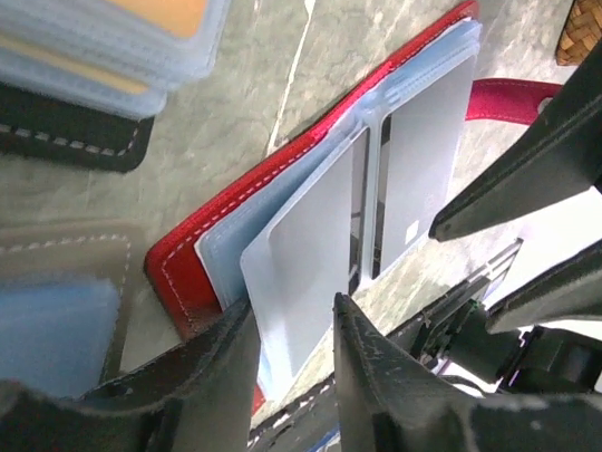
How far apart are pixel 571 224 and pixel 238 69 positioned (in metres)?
0.682

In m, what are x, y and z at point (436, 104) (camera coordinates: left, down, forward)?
(-0.050, -0.044, 0.176)

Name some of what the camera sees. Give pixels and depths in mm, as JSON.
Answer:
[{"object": "credit cards", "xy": [307, 253], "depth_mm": 152}]

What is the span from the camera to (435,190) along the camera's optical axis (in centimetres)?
21.5

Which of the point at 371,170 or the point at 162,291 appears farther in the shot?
the point at 371,170

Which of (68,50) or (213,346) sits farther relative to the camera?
(213,346)

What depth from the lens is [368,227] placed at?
18.0cm

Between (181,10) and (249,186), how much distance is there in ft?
0.197

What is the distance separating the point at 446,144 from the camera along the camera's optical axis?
0.656 feet

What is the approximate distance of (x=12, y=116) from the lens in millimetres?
69

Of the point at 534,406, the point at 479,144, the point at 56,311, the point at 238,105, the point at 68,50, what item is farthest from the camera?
the point at 479,144

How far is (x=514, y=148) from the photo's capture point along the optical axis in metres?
0.157

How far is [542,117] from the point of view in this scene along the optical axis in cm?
15.4

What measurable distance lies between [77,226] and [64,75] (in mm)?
35

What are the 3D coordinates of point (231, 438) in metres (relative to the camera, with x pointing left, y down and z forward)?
(0.014, 0.042, 0.093)

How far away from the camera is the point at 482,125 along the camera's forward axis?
0.906 feet

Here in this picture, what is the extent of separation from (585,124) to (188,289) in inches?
5.09

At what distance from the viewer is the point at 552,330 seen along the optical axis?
43.2 cm
